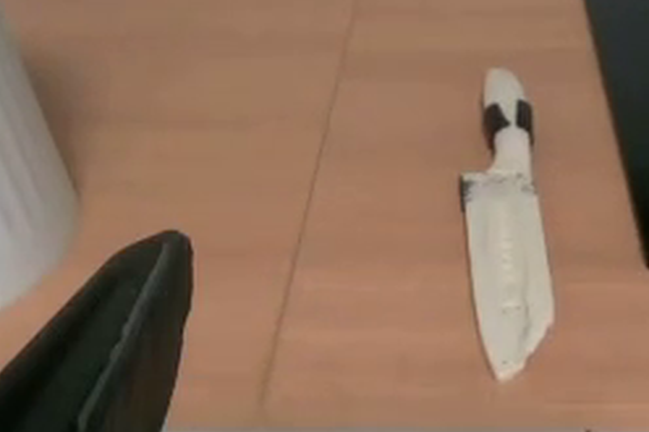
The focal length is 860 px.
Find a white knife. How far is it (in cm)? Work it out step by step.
Pixel: (498, 192)
Endpoints: (467, 227), (540, 219)
Size in the image = sqrt((540 - 467)**2 + (227 - 219)**2) = 73 px
True size ~ 4.0 cm
Depth = focal length * true size / size in the image = 860 * 4.0 / 73 = 47.1 cm
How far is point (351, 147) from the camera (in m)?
0.552
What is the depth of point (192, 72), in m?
0.624
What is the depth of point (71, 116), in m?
0.576
